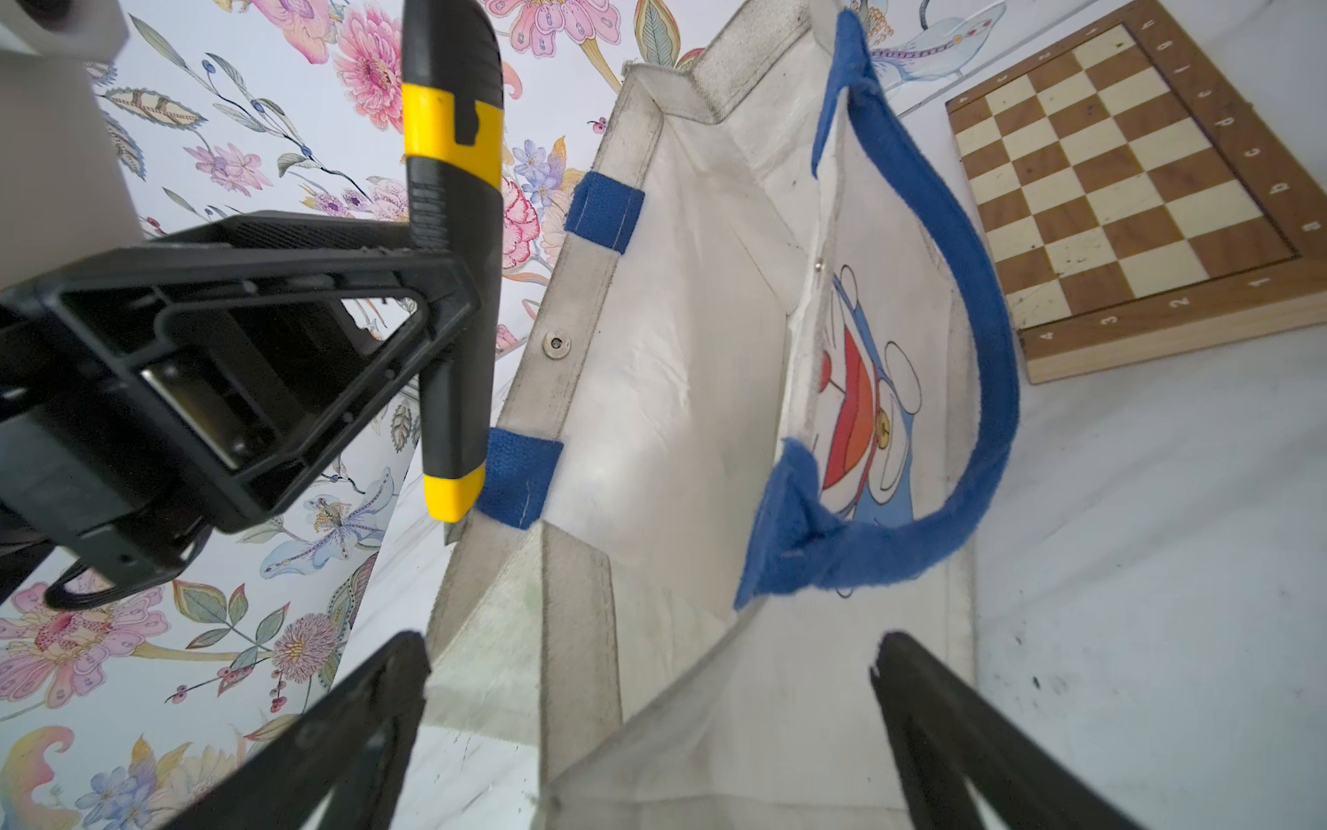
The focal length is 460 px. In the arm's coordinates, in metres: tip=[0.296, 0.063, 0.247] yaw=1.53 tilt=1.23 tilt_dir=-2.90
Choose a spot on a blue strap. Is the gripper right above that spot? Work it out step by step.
Blue strap: pixel (605, 203)
Spot straight below the gripper: (933, 741)
Gap right in the image ≈ -0.041 m
Gap up in the image ≈ 0.218 m
Image right, in the arm's axes = (cos(yaw), sin(yaw)) = (cos(1.53), sin(1.53)) = (0.041, 0.999)
Image up, in the arm's axes = (-sin(yaw), cos(yaw)) = (-0.999, 0.041)
Move = gap right × image right + gap up × image up = -0.041 × (0.041, 0.999) + 0.218 × (-0.999, 0.041) = (-0.219, -0.032) m
New position = tip + move = (0.296, 0.063) + (-0.219, -0.032) = (0.077, 0.031) m
Distance to move = √((-0.219)² + (-0.032)²) = 0.221 m
Lined up (within 0.02 m)? 0.221 ≥ 0.02, so no
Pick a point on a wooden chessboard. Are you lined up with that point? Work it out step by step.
Wooden chessboard: pixel (1154, 214)
Spot straight below the gripper: (933, 741)
Gap right in the image ≈ 0.193 m
Gap up in the image ≈ 0.211 m
Image right, in the arm's axes = (cos(yaw), sin(yaw)) = (cos(1.53), sin(1.53)) = (0.041, 0.999)
Image up, in the arm's axes = (-sin(yaw), cos(yaw)) = (-0.999, 0.041)
Move = gap right × image right + gap up × image up = 0.193 × (0.041, 0.999) + 0.211 × (-0.999, 0.041) = (-0.203, 0.201) m
New position = tip + move = (0.296, 0.063) + (-0.203, 0.201) = (0.093, 0.264) m
Distance to move = √((-0.203)² + 0.201²) = 0.286 m
Lined up (within 0.02 m)? 0.286 ≥ 0.02, so no
